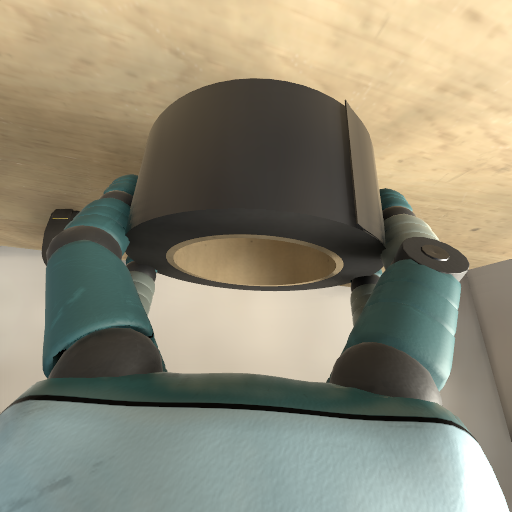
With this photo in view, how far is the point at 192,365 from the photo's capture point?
421 mm

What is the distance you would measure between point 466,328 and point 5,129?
34.67 inches

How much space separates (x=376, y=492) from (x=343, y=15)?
0.489ft

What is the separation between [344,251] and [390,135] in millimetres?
115

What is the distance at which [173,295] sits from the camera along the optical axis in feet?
1.481

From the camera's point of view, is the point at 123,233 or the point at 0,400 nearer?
the point at 123,233

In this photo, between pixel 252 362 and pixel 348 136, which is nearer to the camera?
pixel 348 136

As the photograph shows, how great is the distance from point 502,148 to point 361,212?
0.562 feet

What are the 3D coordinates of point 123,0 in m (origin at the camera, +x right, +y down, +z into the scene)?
(-0.055, -0.106, 0.099)

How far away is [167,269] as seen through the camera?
0.413 feet

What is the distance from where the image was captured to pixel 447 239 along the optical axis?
29.0 cm

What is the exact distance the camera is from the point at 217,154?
0.069 m

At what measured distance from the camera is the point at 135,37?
0.111m

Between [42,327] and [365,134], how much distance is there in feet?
1.672

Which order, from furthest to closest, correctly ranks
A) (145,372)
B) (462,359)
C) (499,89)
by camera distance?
(462,359) > (499,89) > (145,372)

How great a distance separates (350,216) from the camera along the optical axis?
0.070 meters

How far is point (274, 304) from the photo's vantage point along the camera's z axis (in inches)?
19.58

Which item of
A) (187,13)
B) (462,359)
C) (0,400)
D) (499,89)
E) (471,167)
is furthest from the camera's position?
(462,359)

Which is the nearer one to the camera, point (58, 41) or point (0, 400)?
point (58, 41)

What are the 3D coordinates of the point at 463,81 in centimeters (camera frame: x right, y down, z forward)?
(10.6, -8.9, 12.2)

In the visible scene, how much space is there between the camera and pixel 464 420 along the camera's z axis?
1.715ft

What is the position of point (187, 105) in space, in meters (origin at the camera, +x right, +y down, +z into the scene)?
(-0.023, -0.051, 0.081)

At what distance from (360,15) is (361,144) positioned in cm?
6.4
